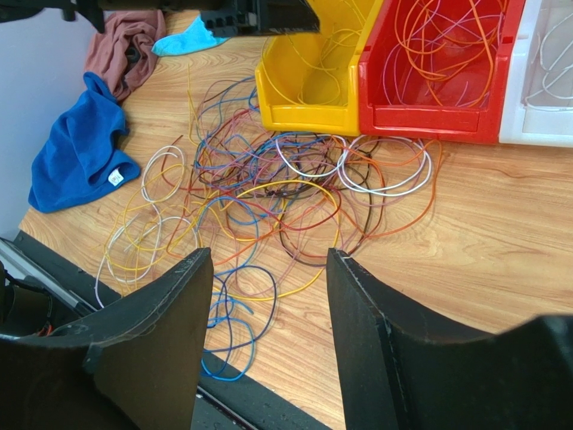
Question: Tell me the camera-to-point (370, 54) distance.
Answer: Roughly 350 mm

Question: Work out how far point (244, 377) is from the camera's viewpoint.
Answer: Roughly 365 mm

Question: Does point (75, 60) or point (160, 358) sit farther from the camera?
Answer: Point (75, 60)

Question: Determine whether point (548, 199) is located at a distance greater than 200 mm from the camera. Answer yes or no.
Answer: Yes

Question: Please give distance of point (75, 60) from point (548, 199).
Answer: Roughly 839 mm

